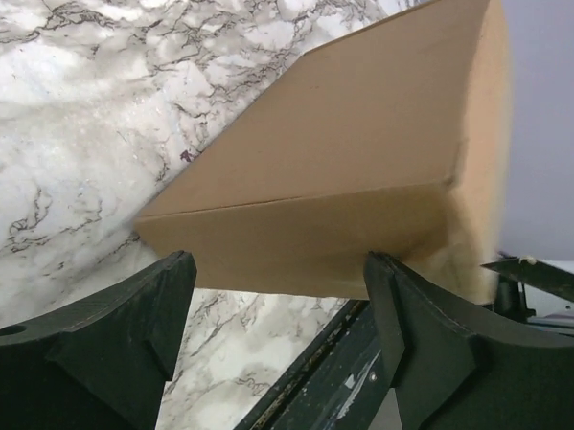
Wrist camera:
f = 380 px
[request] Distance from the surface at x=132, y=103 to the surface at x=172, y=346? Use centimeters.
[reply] 17.9 centimeters.
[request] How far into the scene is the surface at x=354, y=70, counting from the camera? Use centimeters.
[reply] 26.5 centimeters.
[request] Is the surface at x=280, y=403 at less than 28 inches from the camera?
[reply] Yes.
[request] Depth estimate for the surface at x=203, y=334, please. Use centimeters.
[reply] 27.8 centimeters.
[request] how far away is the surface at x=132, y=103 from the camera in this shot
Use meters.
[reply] 0.246 meters.
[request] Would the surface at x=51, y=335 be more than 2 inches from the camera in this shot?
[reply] Yes.
